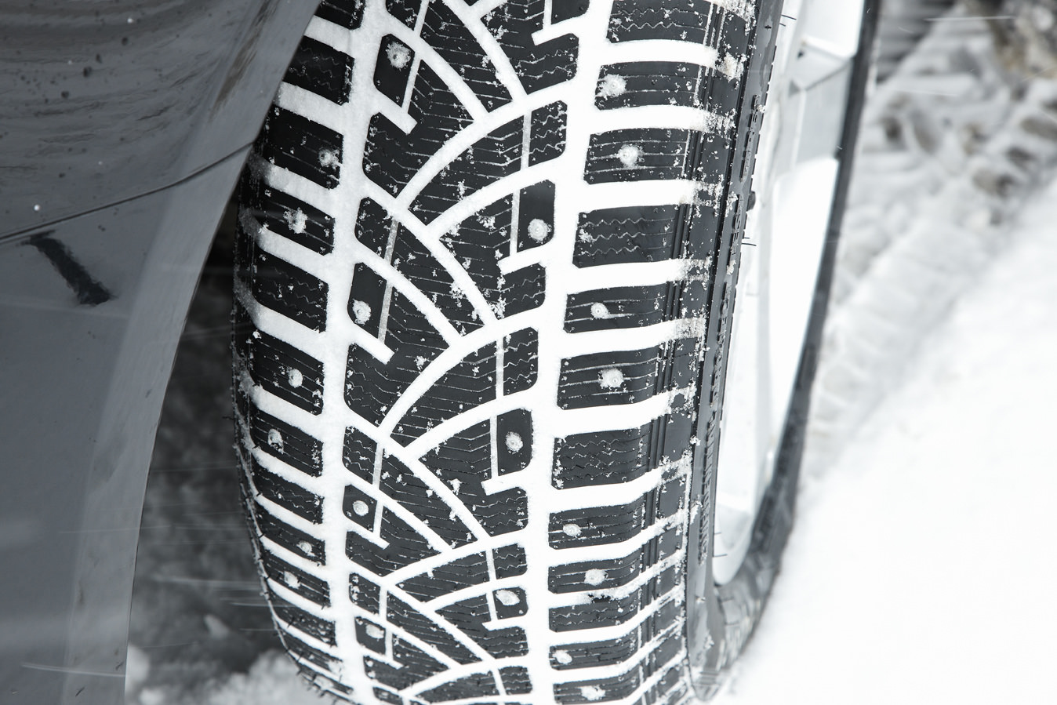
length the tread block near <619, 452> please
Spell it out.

six centimetres

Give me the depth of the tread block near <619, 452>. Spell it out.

fifty-five centimetres

